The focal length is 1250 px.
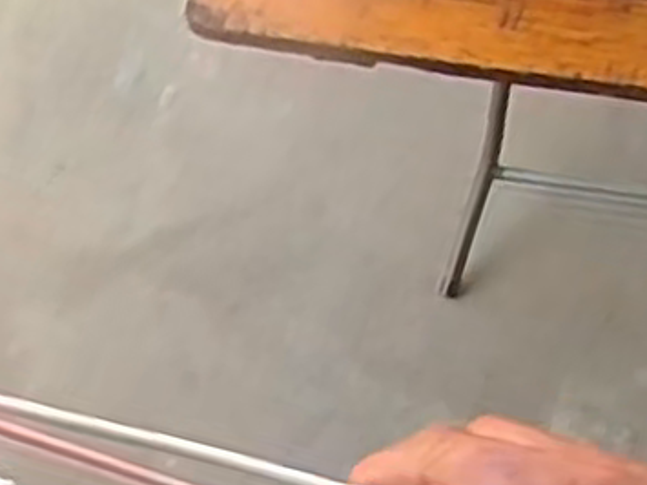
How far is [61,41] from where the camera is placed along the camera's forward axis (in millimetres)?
1686

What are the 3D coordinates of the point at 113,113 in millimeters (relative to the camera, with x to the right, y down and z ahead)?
(-271, -166, 1629)

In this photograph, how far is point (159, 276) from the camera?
154.7 cm

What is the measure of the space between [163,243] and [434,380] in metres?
0.380

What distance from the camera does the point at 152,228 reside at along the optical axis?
5.172ft

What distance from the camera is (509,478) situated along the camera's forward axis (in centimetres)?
31.6

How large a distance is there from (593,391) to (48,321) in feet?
2.201

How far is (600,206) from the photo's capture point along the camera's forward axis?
1445 mm

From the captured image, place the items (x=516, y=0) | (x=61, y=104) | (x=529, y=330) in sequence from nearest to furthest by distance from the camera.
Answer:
(x=516, y=0), (x=529, y=330), (x=61, y=104)

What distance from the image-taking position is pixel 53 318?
157.3cm

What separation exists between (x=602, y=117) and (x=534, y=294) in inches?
10.86

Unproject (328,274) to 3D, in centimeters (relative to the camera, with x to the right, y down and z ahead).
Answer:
(0.7, 3.8, 150.1)

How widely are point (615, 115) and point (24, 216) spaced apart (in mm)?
761

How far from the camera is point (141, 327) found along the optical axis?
1515 mm

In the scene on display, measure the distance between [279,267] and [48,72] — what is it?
431 millimetres

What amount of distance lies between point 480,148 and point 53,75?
22.97 inches

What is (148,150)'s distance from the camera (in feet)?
5.277

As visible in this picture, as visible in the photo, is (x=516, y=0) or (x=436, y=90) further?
(x=436, y=90)

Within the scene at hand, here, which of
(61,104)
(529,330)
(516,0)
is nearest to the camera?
(516,0)

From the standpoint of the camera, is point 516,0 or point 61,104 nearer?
point 516,0

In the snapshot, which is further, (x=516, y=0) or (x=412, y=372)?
(x=412, y=372)

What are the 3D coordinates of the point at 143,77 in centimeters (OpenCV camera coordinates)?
(-23.5, -21.5, 164.1)

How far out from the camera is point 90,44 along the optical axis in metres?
1.676
